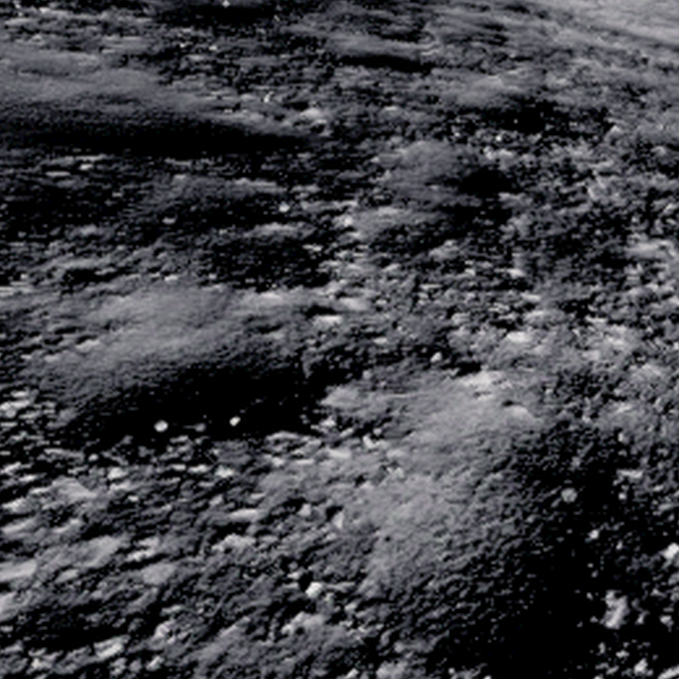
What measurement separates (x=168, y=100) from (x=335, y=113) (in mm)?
844

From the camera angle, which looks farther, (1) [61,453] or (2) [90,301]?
(2) [90,301]

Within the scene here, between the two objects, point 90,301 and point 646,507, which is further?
point 90,301

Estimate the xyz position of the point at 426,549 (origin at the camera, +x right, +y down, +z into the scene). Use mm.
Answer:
(209, 498, 1920)

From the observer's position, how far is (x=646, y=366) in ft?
9.53

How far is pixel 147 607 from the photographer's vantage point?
5.60ft

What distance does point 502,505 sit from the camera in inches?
82.6

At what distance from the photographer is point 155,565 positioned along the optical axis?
1.81 meters

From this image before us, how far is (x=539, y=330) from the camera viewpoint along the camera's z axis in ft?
9.80

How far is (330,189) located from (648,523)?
7.19 feet

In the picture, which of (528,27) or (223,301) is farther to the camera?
(528,27)

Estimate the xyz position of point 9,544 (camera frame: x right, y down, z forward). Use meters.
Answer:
(-0.65, 0.43, 1.83)

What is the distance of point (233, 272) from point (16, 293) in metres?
0.65

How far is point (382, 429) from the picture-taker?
232cm

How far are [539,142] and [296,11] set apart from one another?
96.7 inches

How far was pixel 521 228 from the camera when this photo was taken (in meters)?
3.81

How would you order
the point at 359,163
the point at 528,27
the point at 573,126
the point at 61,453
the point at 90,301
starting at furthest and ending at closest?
1. the point at 528,27
2. the point at 573,126
3. the point at 359,163
4. the point at 90,301
5. the point at 61,453

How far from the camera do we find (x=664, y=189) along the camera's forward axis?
4861mm

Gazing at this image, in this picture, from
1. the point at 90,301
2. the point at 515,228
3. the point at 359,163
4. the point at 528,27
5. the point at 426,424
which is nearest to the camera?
the point at 426,424

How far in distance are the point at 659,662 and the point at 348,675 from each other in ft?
2.32

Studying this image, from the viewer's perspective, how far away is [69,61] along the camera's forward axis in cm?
469

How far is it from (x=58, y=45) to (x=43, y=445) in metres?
3.30

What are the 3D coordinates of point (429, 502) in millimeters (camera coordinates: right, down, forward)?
(232, 415, 2069)
